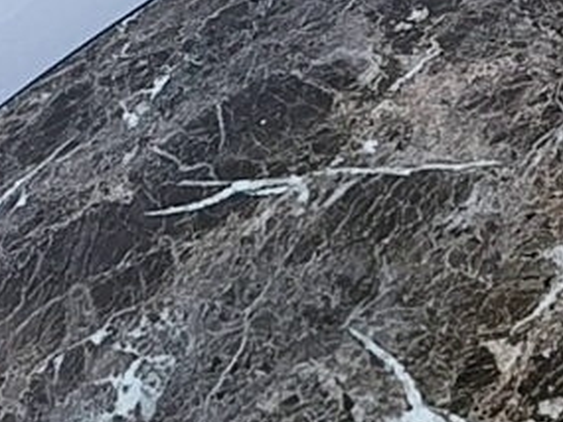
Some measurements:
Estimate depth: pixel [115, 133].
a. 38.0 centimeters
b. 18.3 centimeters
a. 38.0 centimeters
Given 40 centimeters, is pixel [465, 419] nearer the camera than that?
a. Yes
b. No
a. Yes
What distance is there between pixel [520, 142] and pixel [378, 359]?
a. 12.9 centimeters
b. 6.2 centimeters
a. 12.9 centimeters
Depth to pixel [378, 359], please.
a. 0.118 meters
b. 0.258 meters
b. 0.258 meters
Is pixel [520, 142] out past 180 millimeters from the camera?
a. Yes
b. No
a. Yes
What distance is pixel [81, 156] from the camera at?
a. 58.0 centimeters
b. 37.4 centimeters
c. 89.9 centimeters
b. 37.4 centimeters
